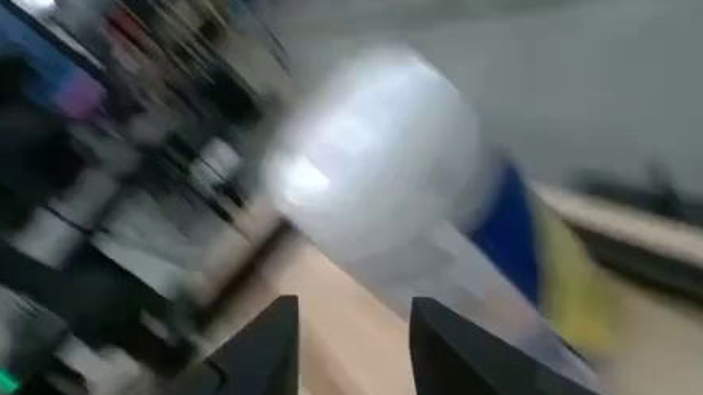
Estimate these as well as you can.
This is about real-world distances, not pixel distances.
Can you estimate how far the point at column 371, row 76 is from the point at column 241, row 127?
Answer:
4.17 meters
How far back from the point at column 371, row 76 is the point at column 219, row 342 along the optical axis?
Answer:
0.36 meters
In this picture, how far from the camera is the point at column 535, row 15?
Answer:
2.44 meters
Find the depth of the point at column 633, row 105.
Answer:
1.71 meters
